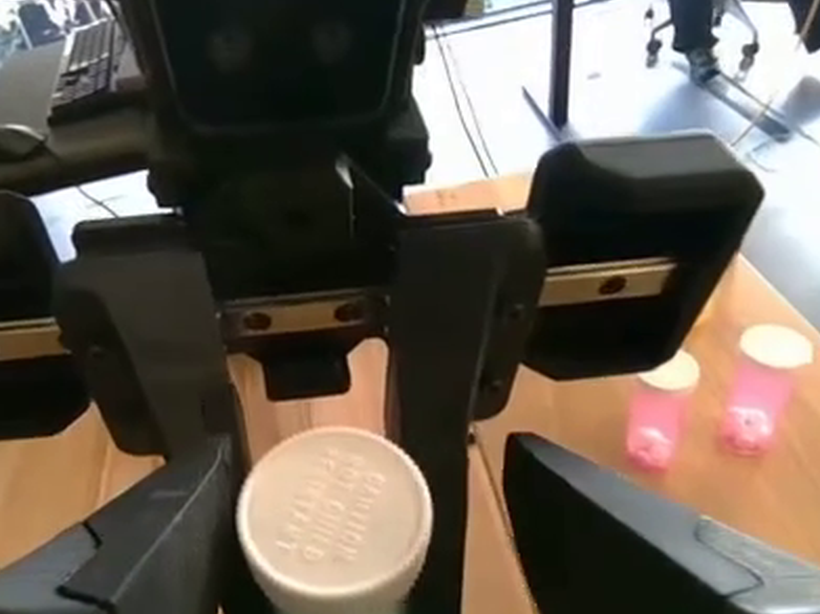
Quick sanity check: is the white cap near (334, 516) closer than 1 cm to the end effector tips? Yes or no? no
